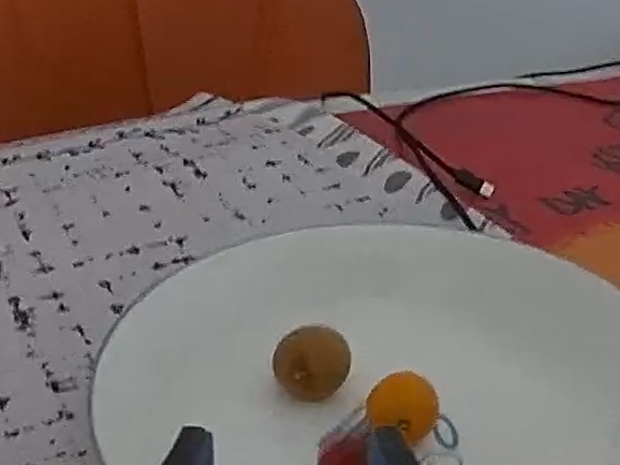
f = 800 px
For the dark brown round fruit at (x=311, y=361), the width is 28 millimetres.
In this image, the depth of the small orange fruit at (x=407, y=404) is roughly 259 millimetres.
